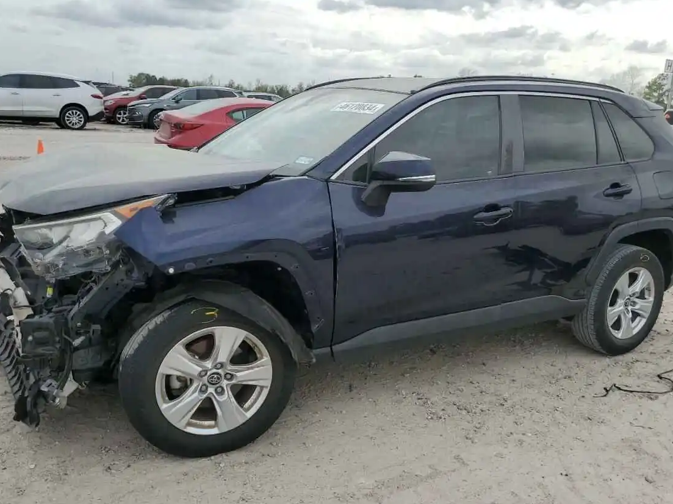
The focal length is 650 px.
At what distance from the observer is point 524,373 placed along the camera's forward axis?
4.25 m

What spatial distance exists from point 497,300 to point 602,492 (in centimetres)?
121

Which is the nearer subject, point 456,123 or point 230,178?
point 230,178

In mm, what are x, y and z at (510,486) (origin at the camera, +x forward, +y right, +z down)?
(3024, 809, 1090)

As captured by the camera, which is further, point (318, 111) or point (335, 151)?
point (318, 111)

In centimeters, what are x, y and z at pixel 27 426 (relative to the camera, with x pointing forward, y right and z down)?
(328, -156, 88)

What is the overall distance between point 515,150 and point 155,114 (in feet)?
68.1

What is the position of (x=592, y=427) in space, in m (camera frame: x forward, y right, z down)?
(3.58, 1.41, 0.97)

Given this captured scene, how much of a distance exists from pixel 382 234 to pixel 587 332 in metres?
1.94

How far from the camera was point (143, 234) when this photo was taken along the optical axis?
2798 millimetres

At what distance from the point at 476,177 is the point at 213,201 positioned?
1527 millimetres

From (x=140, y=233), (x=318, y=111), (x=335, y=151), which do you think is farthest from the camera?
(x=318, y=111)

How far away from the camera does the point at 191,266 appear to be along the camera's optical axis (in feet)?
9.37

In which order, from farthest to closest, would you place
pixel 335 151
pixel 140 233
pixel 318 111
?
pixel 318 111, pixel 335 151, pixel 140 233

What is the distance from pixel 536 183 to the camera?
3.87 m

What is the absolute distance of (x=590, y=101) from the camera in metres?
4.31

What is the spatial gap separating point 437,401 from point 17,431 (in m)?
2.26

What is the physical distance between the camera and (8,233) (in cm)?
345

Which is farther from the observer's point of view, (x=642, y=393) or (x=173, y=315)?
(x=642, y=393)

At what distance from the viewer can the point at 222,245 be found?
2.92 m

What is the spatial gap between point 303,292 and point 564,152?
1992 mm

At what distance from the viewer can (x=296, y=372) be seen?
10.7ft

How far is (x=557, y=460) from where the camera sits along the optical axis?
324cm
